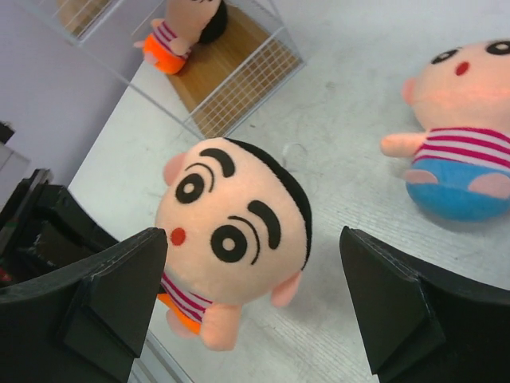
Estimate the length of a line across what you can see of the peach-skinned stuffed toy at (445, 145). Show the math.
Physical size ≈ 15.6 cm
Edge pixels: (445, 52), (445, 218)
Apparent size = 218 − 52 = 166 px
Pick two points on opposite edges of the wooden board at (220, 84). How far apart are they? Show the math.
Physical size ≈ 19.0 cm
Edge pixels: (192, 116), (267, 32)
Apparent size = √((267 − 192)² + (116 − 32)²) = 113 px
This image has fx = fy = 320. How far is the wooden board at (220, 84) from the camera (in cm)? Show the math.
Depth = focal length × physical size / apparent size = 320 × 19.0 / 113 = 53.8 cm
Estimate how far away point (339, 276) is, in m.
0.35
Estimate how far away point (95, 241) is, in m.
0.23
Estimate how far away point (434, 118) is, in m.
0.29
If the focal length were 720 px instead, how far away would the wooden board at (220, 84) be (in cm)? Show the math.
Depth = focal length × physical size / apparent size = 720 × 19.0 / 113 = 121.1 cm
